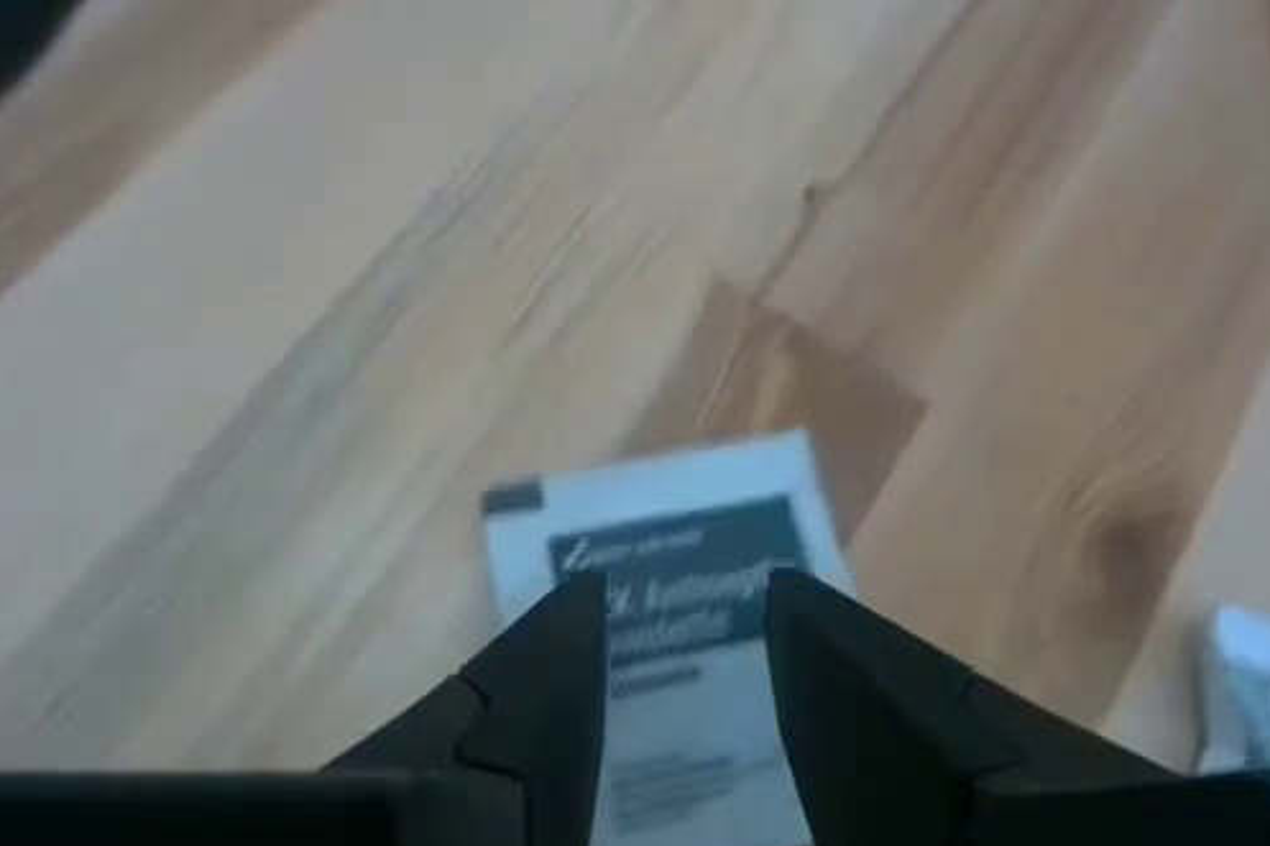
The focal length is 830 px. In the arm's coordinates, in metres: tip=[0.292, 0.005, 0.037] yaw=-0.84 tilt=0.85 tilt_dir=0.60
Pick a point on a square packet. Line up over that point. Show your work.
Square packet: at (673, 637)
Going straight down, the gripper lands at: (678, 633)
Error right in the picture: about -0.001 m
Error up in the picture: about -0.001 m
Picture right, in the arm's axes = (cos(yaw), sin(yaw)) = (cos(-0.84), sin(-0.84)) = (0.667, -0.745)
Picture up, in the arm's axes = (-sin(yaw), cos(yaw)) = (0.745, 0.667)
Move = error right * picture right + error up * picture up = -0.001 * (0.667, -0.745) + (-0.001) * (0.745, 0.667) = (-0.001, 0.000) m
Target = tip + move = (0.292, 0.005) + (-0.001, 0.000) = (0.291, 0.005) m
Length of the move = sqrt((-0.001)^2 + 0.000^2) = 0.001 m
Already lined up (within 0.02 m)? 0.001 < 0.02, so yes
